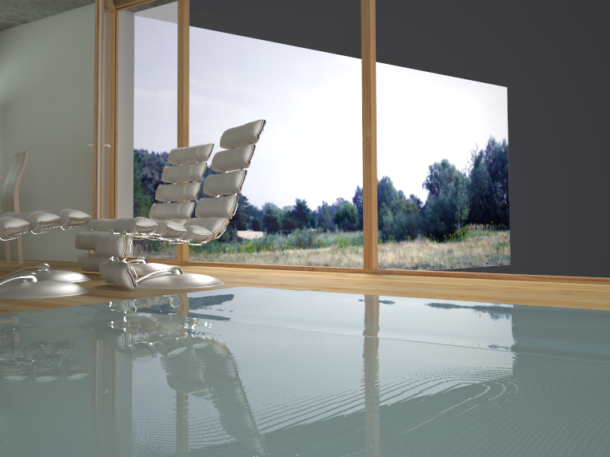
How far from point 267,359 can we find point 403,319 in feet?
2.91

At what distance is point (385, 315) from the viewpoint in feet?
9.00

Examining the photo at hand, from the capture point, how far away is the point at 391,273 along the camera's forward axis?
4885 mm

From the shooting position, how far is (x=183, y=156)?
5535 mm

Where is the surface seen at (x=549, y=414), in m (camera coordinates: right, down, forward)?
(0.46, 0.35, 1.35)

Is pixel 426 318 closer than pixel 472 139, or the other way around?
pixel 426 318

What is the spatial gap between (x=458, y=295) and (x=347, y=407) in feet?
7.26

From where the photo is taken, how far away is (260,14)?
5581mm

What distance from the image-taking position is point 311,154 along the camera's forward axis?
5.30 m

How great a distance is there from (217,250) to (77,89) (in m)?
2.28

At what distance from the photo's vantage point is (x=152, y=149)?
20.7 meters

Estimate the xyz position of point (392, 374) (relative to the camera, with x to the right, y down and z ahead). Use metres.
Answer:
(0.21, 0.34, 1.70)

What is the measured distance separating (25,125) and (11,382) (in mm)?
6214

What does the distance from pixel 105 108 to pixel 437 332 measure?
4.58 meters

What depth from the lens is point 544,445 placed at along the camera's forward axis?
3.81 ft

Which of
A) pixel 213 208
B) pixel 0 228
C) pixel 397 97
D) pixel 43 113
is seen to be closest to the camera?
pixel 0 228

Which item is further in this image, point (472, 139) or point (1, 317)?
point (472, 139)

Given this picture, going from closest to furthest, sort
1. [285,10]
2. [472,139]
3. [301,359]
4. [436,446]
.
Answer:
[436,446], [301,359], [472,139], [285,10]

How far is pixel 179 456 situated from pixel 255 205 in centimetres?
455

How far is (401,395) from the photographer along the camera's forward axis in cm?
149

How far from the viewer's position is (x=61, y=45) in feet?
22.6

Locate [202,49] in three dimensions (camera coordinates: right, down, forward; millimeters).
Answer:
(-872, -1529, 5960)

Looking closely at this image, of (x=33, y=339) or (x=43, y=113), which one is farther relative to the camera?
(x=43, y=113)
